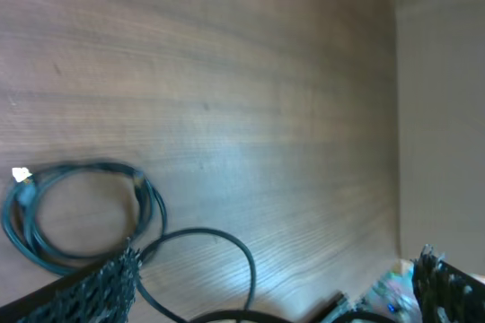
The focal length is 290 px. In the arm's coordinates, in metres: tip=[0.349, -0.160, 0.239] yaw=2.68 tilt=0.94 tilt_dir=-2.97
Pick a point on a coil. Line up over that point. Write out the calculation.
Coil: at (73, 211)
Where the gripper would land: (73, 204)
Offset right in the picture ≈ 0.000 m
Offset up in the picture ≈ -0.007 m
Picture right, in the arm's axes = (cos(yaw), sin(yaw)) = (cos(2.68), sin(2.68)) = (-0.895, 0.445)
Picture up, in the arm's axes = (-sin(yaw), cos(yaw)) = (-0.445, -0.895)
Move = offset right * picture right + offset up * picture up = 0.000 * (-0.895, 0.445) + (-0.007) * (-0.445, -0.895) = (0.003, 0.006) m
Target = tip + move = (0.349, -0.160) + (0.003, 0.006) = (0.352, -0.154) m
Distance to move = sqrt(0.003^2 + 0.006^2) = 0.007 m
Already lined up (within 0.02 m)? 0.007 < 0.02, so yes
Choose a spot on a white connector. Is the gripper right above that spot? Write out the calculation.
White connector: at (21, 175)
Where the gripper would land: (73, 204)
Offset right in the picture ≈ -0.038 m
Offset up in the picture ≈ 0.026 m
Picture right, in the arm's axes = (cos(yaw), sin(yaw)) = (cos(2.68), sin(2.68)) = (-0.895, 0.445)
Picture up, in the arm's axes = (-sin(yaw), cos(yaw)) = (-0.445, -0.895)
Move = offset right * picture right + offset up * picture up = -0.038 * (-0.895, 0.445) + 0.026 * (-0.445, -0.895) = (0.022, -0.040) m
Target = tip + move = (0.349, -0.160) + (0.022, -0.040) = (0.371, -0.200) m
Distance to move = sqrt(0.022^2 + (-0.040)^2) = 0.046 m
Lined up (within 0.02 m)? 0.046 >= 0.02, so no
